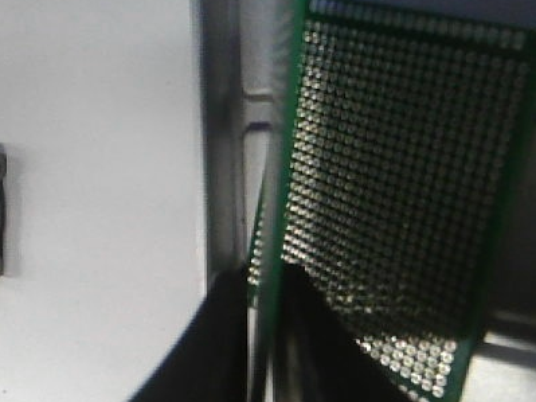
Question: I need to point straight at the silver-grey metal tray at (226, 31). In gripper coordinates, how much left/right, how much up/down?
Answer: The gripper should go 0.9 cm to the left and 3.5 cm up.

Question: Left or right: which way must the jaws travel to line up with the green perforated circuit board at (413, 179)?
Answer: That's right.

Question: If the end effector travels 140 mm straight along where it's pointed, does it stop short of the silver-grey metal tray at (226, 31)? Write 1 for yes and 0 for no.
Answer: 0

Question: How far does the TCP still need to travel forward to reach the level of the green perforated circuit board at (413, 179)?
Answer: 2.9 cm ahead.

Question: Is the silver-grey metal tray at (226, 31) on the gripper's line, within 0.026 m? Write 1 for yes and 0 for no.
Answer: 0

